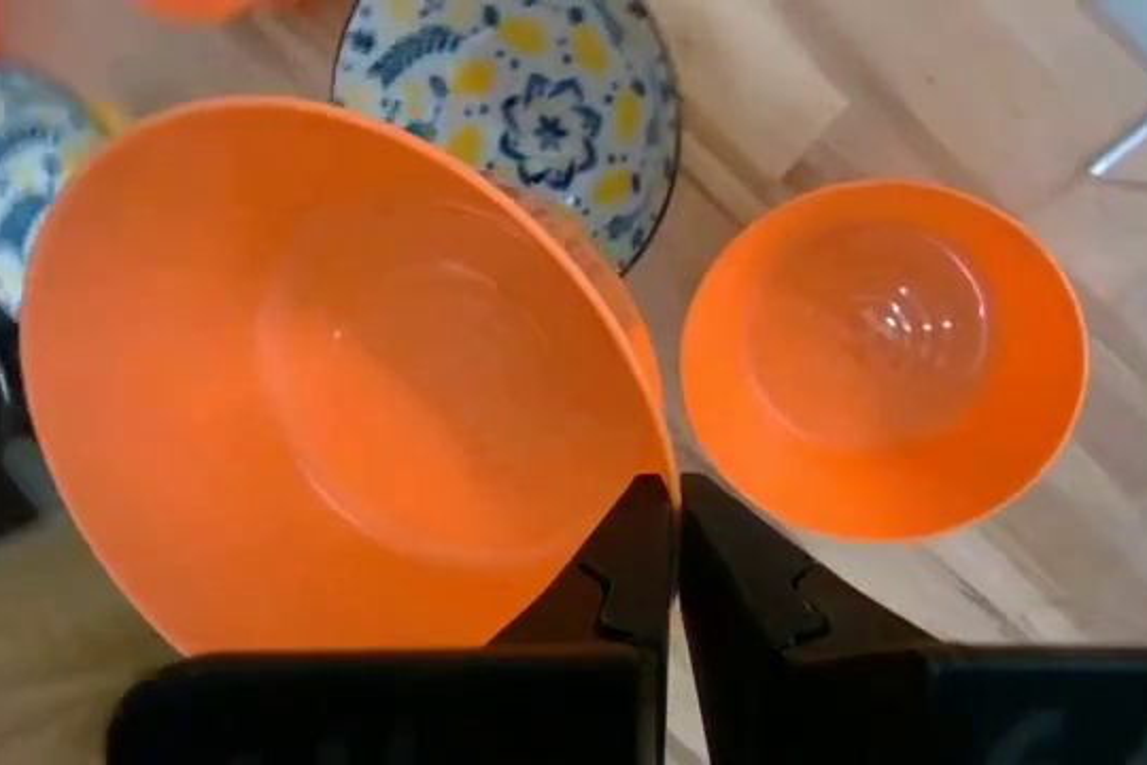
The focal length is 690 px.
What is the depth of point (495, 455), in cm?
15.6
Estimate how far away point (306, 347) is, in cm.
15.4
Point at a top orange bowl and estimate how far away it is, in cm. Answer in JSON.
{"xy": [884, 364], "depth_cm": 25.2}
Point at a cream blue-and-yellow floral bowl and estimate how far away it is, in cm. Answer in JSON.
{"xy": [20, 130], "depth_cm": 31.0}
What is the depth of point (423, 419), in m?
0.158
